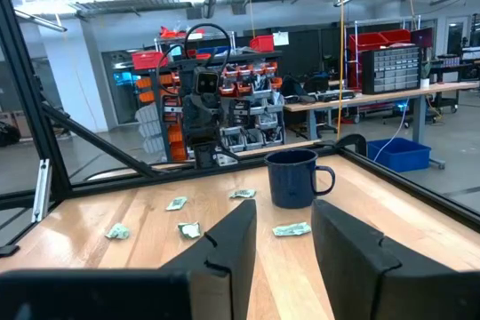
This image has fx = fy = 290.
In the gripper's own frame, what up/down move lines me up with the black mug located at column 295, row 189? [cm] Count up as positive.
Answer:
-17.0
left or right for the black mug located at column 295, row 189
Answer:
right
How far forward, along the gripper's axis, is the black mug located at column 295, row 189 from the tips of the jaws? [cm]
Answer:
36.5
